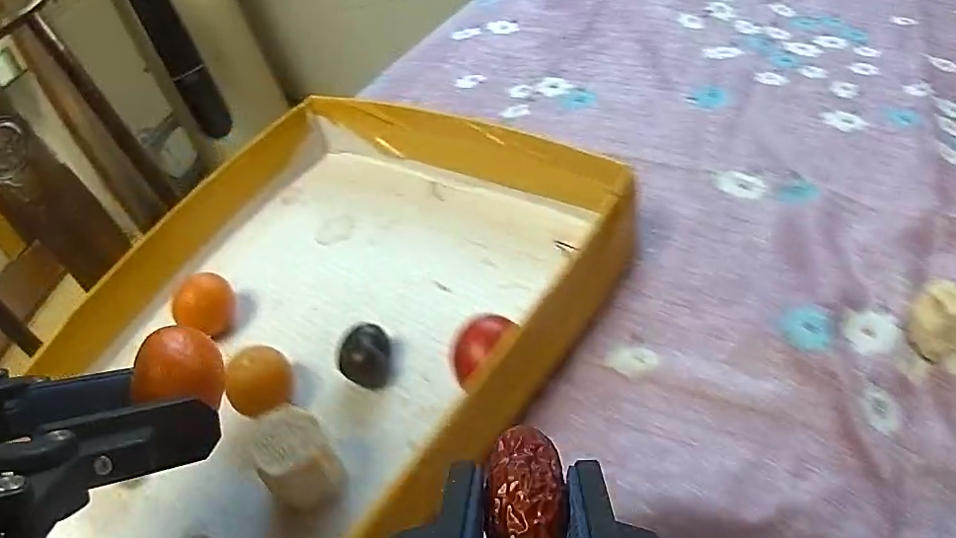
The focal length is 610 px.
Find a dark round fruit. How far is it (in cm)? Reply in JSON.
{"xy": [365, 345], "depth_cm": 24.5}
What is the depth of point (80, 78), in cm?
73.4
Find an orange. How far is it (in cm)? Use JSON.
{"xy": [179, 359], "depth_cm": 15.1}
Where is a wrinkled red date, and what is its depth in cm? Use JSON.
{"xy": [524, 480], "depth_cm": 11.4}
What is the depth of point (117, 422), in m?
0.129
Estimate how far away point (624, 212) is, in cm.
25.0
